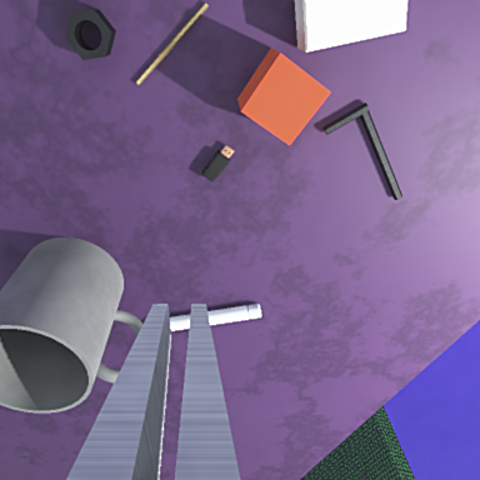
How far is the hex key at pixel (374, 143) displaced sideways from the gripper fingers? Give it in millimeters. Right by 127 millimeters
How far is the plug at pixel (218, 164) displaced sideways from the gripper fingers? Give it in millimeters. Right by 13 millimeters
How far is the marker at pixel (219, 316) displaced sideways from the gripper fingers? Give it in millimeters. Right by 16 millimeters
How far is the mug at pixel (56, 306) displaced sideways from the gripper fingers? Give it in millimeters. Left by 97 millimeters
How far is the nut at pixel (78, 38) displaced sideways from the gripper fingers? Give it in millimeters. Left by 76 millimeters
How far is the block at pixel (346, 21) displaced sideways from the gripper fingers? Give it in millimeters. Right by 86 millimeters
